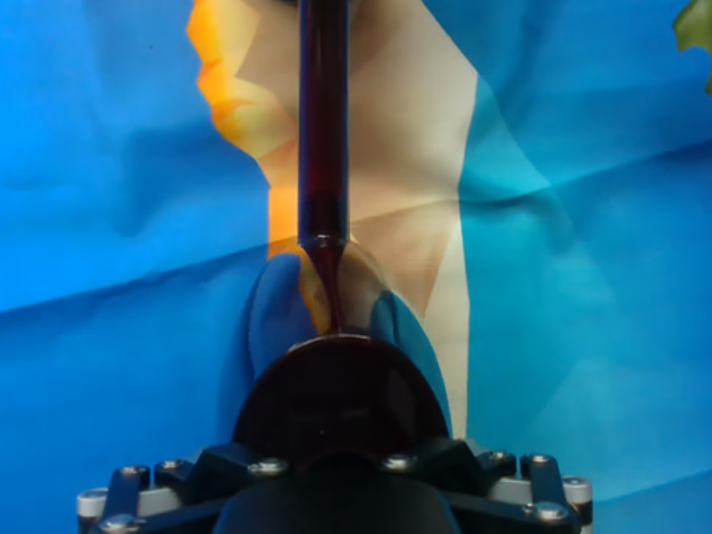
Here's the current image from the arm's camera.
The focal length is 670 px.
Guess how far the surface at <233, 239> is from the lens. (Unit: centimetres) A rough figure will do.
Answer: The surface at <233, 239> sits 41 centimetres from the camera.
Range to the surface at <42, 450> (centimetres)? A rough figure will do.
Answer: The distance from the camera to the surface at <42, 450> comes out to 44 centimetres.
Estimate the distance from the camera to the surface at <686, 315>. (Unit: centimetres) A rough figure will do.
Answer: The range from the camera to the surface at <686, 315> is 44 centimetres.
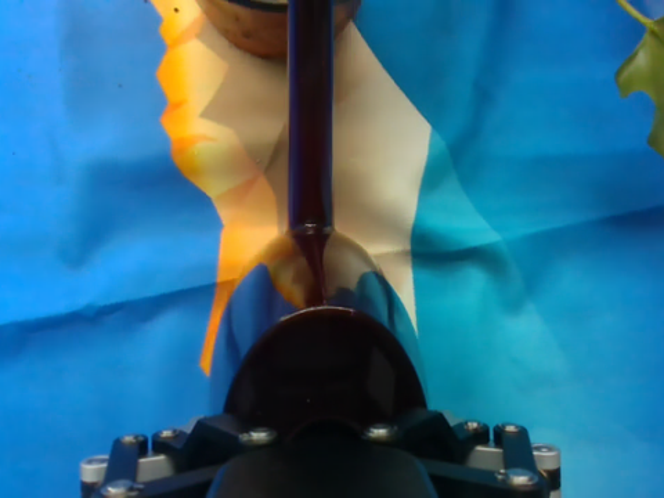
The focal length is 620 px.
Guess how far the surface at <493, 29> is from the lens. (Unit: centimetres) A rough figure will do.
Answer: The surface at <493, 29> sits 39 centimetres from the camera.
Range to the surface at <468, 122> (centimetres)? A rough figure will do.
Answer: The distance from the camera to the surface at <468, 122> comes out to 38 centimetres.
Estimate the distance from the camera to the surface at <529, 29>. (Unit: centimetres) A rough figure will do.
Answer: The range from the camera to the surface at <529, 29> is 39 centimetres.
